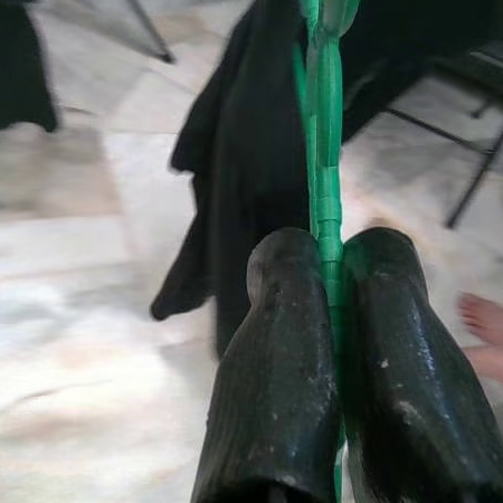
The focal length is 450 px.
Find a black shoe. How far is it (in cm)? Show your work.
Pixel: (290, 343)
Endpoints: (220, 364), (335, 373)
Size in pixels = sqrt((335 - 220)^2 + (373 - 364)^2) = 115 px
Real size: about 1.7 cm
Distance = focal length * real size / size in pixels = 450 * 1.7 / 115 = 6.7 cm
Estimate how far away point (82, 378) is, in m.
0.73
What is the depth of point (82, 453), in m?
0.68
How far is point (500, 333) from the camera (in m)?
0.87
